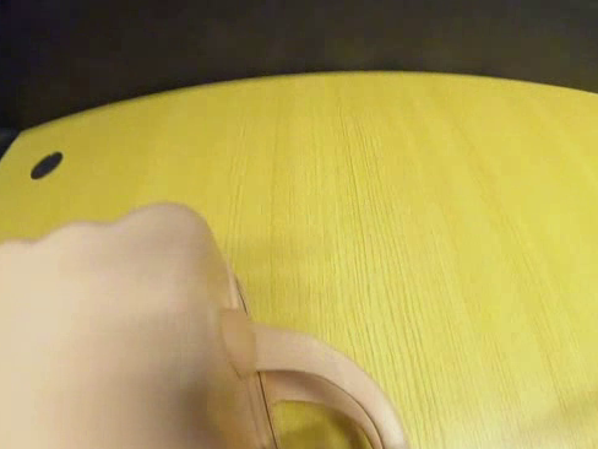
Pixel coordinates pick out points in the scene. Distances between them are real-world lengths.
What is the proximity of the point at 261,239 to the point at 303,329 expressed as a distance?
3.75 inches

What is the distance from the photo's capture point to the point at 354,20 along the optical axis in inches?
15.80

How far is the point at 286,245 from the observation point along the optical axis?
0.320 meters

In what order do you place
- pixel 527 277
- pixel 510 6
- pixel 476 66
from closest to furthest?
pixel 527 277 → pixel 510 6 → pixel 476 66

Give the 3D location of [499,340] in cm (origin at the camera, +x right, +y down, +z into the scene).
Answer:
(14.6, 9.5, 24.9)

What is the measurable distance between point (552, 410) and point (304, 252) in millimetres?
239

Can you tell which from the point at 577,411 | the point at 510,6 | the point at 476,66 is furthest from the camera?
the point at 476,66

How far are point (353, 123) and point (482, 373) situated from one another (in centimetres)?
31.6

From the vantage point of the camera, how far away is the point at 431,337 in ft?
0.843

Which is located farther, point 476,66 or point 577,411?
point 476,66

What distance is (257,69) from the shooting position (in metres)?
0.470

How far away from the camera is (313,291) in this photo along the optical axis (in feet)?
0.955

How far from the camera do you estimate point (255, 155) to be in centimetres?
39.5

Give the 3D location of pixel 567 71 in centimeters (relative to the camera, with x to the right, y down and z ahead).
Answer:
(36.5, -28.3, 44.2)

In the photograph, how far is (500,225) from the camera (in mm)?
318

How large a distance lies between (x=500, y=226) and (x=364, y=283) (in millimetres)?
142

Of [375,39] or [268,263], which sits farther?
[375,39]

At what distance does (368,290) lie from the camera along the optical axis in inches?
11.31

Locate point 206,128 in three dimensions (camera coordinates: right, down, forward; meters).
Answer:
(-0.110, -0.126, 0.433)

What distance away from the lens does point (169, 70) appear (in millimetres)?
453

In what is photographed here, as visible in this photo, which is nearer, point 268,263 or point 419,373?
point 419,373

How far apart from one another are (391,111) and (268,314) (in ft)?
0.973

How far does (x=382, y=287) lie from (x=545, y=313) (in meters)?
0.136
